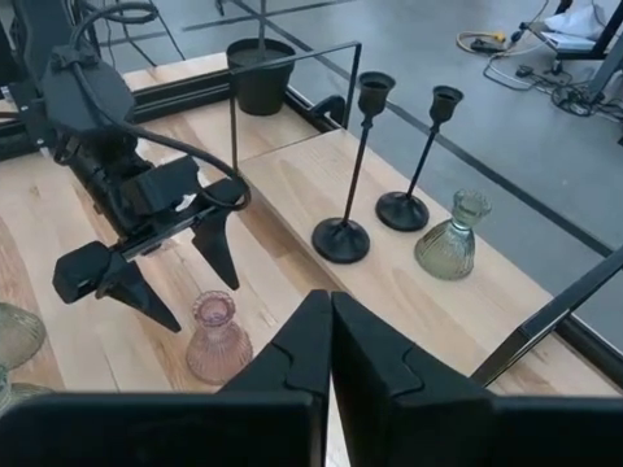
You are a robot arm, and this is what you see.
Looking at this photo, is pixel (257, 114) farther from the camera than pixel (584, 139)? No.
Looking at this photo, what's the depth of pixel (595, 60)? I'd say 10.1 ft.
Say the depth of pixel (303, 109). Close to 2.5 ft.
how far between pixel (466, 215) and pixel (602, 46) The distance is about 11.3 ft.
From the camera, how far is pixel (466, 215)? It's 1.5 ft away.
the depth at pixel (602, 46)? Estimated at 9.9 ft.
depth of pixel (582, 149) Depth: 8.0 ft.
